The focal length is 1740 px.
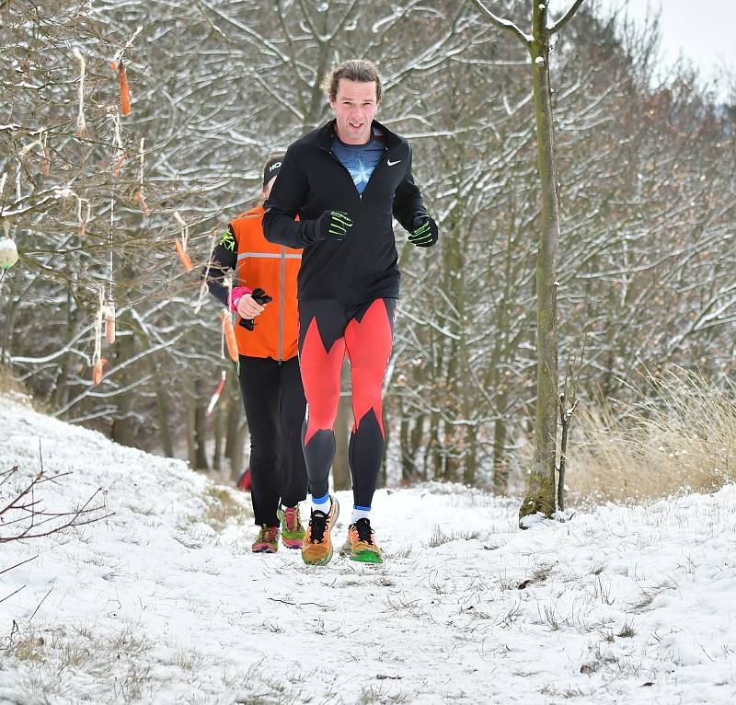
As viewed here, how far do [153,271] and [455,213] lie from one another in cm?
2228

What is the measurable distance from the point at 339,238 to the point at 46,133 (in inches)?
65.3

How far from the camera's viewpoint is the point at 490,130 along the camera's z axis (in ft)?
106

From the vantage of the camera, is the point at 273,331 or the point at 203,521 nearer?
the point at 273,331

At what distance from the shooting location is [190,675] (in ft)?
16.9

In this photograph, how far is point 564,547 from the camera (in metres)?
8.29

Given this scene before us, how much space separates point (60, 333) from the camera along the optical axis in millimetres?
42812

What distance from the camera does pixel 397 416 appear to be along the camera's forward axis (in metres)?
46.2

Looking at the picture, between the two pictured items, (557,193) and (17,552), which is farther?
(557,193)

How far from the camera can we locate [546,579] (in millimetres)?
7531

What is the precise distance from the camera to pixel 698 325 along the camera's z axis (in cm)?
3219

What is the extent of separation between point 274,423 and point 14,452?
118 inches

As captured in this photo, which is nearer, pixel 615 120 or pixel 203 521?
pixel 203 521

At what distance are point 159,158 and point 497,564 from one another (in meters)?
21.2

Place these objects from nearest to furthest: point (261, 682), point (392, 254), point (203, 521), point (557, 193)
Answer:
1. point (261, 682)
2. point (392, 254)
3. point (557, 193)
4. point (203, 521)

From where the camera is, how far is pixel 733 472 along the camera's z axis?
35.3 ft

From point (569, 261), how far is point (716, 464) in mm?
20521

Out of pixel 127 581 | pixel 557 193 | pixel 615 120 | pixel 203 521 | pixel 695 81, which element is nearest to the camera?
pixel 127 581

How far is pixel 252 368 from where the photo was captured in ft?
33.5

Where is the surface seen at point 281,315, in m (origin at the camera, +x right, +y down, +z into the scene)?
(-0.51, -0.22, 10.22)

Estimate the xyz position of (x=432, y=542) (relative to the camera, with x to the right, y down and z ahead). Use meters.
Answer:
(0.39, 1.15, 10.48)

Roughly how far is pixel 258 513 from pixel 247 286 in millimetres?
1377

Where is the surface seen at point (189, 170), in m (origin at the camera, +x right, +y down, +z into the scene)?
(-2.76, -2.81, 26.91)
